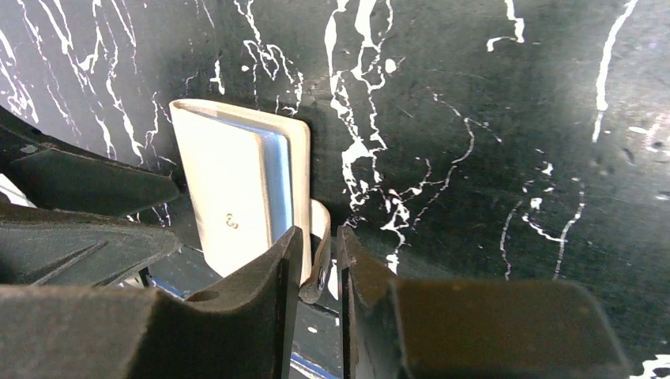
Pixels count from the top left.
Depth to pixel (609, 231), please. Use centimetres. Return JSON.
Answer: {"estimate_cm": 11.6}
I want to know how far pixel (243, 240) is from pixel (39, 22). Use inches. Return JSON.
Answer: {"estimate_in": 8.3}
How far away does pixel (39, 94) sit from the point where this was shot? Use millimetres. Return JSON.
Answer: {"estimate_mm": 273}
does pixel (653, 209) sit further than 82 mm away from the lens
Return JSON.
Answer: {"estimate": true}
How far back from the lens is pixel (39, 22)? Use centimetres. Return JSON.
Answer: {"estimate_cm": 22.8}
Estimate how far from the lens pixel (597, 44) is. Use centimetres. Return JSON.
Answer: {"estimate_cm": 9.6}
